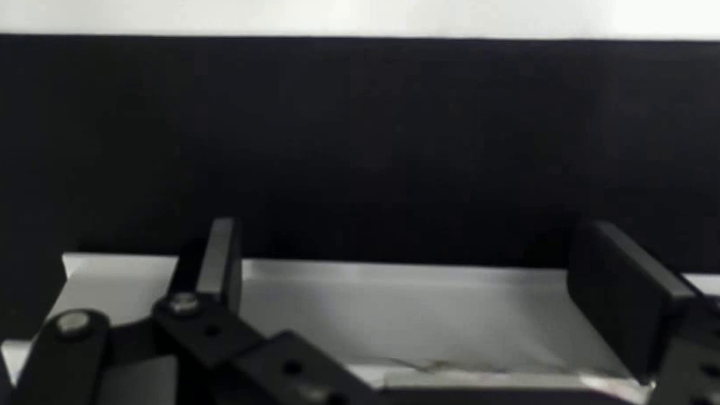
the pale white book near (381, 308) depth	16.1 cm
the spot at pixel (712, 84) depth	14.9 cm
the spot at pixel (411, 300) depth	16.4 cm
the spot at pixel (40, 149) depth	15.2 cm
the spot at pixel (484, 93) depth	14.9 cm
